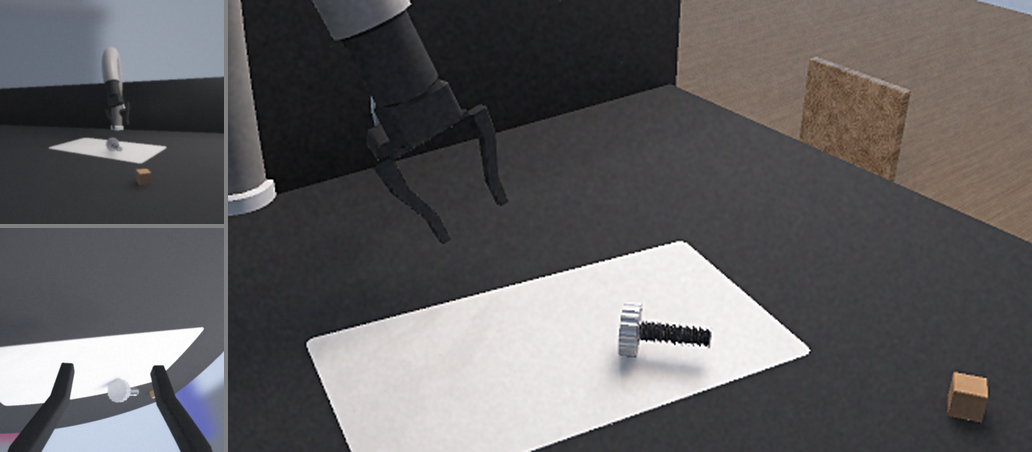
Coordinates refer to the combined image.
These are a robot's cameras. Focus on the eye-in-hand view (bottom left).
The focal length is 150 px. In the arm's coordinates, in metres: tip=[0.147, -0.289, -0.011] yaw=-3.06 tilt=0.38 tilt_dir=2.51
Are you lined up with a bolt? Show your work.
Bolt: pixel (120, 390)
Spot straight below the gripper: (93, 314)
Offset right in the picture ≈ 0.042 m
Offset up in the picture ≈ -0.183 m
Picture right, in the arm's axes = (cos(yaw), sin(yaw)) = (cos(-3.06), sin(-3.06)) = (-0.997, -0.082)
Picture up, in the arm's axes = (-sin(yaw), cos(yaw)) = (0.082, -0.997)
Move = offset right * picture right + offset up * picture up = 0.042 * (-0.997, -0.082) + (-0.183) * (0.082, -0.997) = (-0.057, 0.179) m
New position = tip + move = (0.147, -0.289) + (-0.057, 0.179) = (0.090, -0.110) m
Distance to move = sqrt((-0.057)^2 + 0.179^2) = 0.188 m
Lined up (within 0.02 m)? 0.188 >= 0.02, so no
